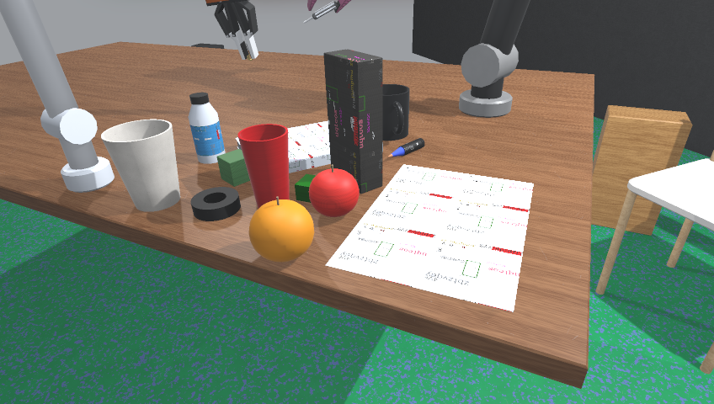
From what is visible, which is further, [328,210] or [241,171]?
[241,171]

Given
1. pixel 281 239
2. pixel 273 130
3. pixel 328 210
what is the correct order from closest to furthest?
pixel 281 239 < pixel 328 210 < pixel 273 130

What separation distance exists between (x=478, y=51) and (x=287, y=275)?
2.124ft

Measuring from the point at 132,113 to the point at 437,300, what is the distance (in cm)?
91.6

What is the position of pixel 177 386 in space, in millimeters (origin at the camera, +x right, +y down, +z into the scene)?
(-543, 558, 1300)

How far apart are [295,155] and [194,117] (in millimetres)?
180

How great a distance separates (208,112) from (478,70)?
549mm

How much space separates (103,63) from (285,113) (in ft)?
3.237

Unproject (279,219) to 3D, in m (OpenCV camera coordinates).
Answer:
(-0.086, 0.019, 0.474)

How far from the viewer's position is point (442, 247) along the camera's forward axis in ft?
1.732

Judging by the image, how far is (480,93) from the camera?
93.5cm

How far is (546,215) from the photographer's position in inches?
23.03

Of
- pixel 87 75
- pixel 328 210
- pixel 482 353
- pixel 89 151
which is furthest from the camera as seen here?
pixel 87 75

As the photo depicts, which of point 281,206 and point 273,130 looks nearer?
point 281,206

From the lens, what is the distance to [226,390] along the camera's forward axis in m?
1.282

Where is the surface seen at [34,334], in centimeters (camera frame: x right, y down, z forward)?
(-112.7, 46.3, 150.2)

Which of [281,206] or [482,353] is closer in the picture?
[482,353]

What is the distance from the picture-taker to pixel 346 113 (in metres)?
0.614

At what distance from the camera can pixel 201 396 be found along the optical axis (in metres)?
1.270

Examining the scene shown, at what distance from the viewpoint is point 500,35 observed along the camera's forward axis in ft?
2.826

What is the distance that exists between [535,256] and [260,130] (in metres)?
0.394

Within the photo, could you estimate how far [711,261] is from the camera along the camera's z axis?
173.9 centimetres

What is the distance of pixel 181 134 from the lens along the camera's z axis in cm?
90.1
